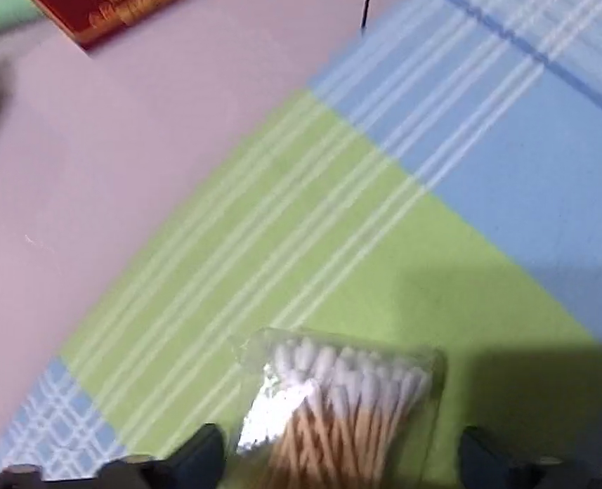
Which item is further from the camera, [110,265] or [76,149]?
[76,149]

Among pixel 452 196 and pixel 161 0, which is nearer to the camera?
pixel 452 196

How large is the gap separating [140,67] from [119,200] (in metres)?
0.072

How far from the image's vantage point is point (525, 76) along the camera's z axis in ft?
0.606

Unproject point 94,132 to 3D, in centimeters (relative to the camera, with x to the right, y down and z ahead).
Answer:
(-10.1, -5.7, 24.0)

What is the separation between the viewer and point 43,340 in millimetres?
213

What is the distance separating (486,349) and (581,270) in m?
0.043

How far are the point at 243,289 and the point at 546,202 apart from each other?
0.112 m

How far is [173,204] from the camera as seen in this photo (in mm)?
212

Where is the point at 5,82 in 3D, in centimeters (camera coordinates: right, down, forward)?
(-18.5, -10.6, 28.0)

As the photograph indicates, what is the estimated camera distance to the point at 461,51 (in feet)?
0.638

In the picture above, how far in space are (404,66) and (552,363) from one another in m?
0.126

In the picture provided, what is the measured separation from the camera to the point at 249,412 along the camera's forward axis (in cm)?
15.3

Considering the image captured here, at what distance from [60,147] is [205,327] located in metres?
0.132

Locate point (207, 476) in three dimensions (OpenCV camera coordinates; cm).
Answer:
(-2.5, 5.9, 12.4)

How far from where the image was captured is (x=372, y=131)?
19.3 centimetres

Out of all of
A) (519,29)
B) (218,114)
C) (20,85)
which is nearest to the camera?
(519,29)

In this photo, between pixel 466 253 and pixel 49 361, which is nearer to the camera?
pixel 466 253

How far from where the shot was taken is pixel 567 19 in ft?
0.617

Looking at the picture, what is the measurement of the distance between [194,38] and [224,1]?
0.086 ft

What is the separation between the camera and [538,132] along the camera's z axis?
176 mm

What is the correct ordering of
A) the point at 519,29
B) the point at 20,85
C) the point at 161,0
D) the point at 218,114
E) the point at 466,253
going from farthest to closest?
1. the point at 20,85
2. the point at 161,0
3. the point at 218,114
4. the point at 519,29
5. the point at 466,253

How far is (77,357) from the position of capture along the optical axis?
0.655ft
